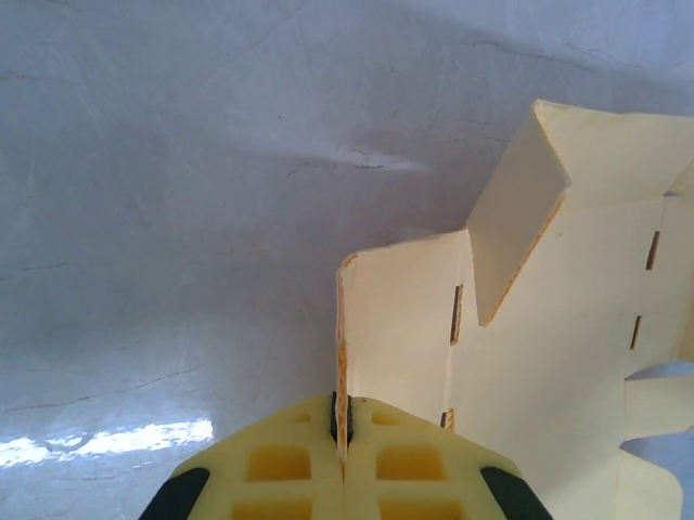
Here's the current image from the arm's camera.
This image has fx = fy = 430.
The paper box at [542, 325] has a depth from the camera of 16 cm.
From the viewpoint, the point at [495, 27] is farther than the point at [20, 354] by approximately 5 cm.
From the viewpoint of this photo, the point at [89, 265] is 10 cm away.
Relative to the camera, the point at [542, 152] sits at a depth of 9 cm.
The point at [542, 152] lies at a distance from the paper box at [542, 325] of about 9 cm.
Between the point at [612, 34] and the point at [219, 364], the one that comes first in depth is the point at [219, 364].
